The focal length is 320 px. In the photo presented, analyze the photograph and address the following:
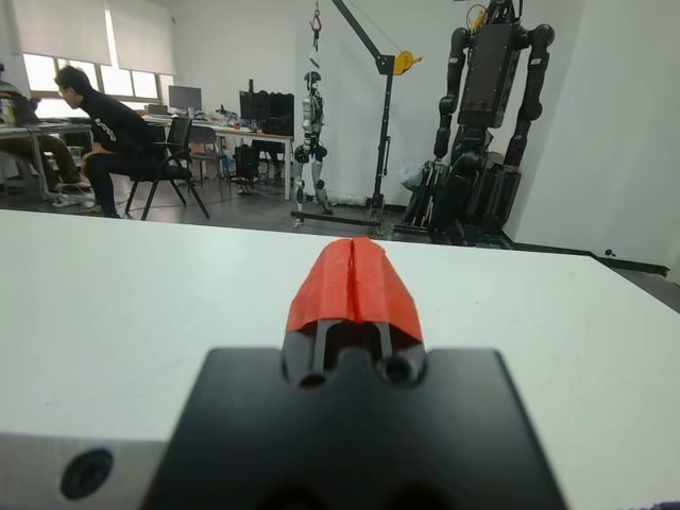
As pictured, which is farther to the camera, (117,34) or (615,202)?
(117,34)

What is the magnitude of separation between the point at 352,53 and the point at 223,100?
2.066 m

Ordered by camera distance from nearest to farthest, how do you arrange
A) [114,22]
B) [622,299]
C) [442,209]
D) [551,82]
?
[622,299], [442,209], [551,82], [114,22]

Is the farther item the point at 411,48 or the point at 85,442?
the point at 411,48

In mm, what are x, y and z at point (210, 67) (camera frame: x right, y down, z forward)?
(-1790, -2663, 4050)

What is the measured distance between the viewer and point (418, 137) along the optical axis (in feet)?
10.571

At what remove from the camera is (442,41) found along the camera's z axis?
2862mm

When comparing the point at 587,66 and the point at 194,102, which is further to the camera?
the point at 194,102

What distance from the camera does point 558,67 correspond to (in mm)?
2217

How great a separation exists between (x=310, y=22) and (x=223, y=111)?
1.880 metres

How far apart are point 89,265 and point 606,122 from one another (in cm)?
296.2

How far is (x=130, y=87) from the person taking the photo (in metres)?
4.149

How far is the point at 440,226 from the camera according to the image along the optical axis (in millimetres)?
2098

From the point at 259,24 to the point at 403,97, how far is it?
2131 millimetres

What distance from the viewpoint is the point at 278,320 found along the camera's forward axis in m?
0.377

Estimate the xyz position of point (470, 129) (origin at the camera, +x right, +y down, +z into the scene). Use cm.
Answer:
(70.0, -84.9, 184.7)

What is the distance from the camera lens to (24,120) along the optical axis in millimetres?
2560

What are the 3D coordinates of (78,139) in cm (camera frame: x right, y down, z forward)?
(-292.6, -145.1, 335.1)

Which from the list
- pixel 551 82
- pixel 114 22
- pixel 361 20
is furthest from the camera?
pixel 114 22

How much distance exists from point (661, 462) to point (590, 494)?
0.084 meters

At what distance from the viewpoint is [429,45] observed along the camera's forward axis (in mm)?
2887

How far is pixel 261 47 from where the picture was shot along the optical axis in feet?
12.622

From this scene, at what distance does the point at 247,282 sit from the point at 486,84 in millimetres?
1803
